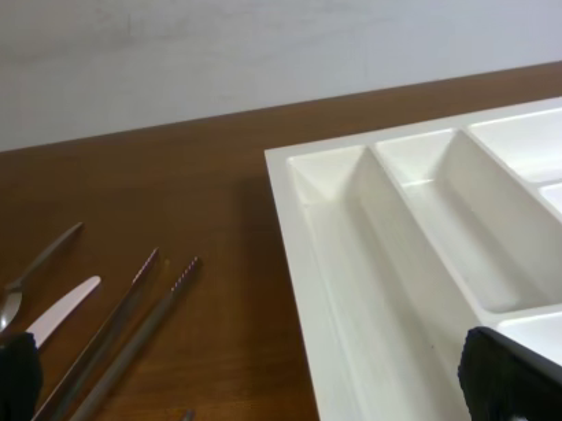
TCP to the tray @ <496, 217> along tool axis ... 23.6 cm
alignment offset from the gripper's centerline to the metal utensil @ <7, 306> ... left 19.9 cm and down 16.5 cm
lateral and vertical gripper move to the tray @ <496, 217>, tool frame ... right 19.1 cm and down 9.6 cm
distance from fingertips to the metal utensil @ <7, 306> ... 33.3 cm
